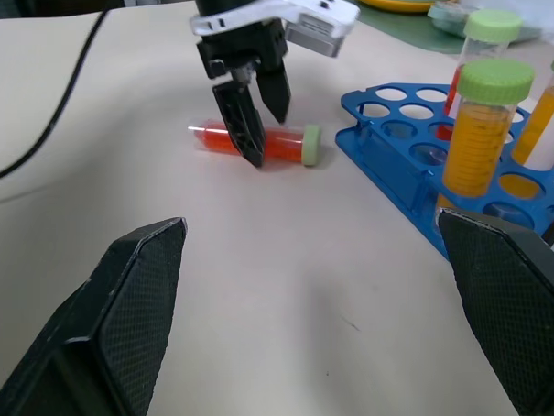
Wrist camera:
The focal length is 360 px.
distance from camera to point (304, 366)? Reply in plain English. Estimated at 182 mm.
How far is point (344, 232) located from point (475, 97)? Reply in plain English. That's roughly 114 mm.
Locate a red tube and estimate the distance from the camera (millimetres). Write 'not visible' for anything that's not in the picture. (286, 146), 300 mm
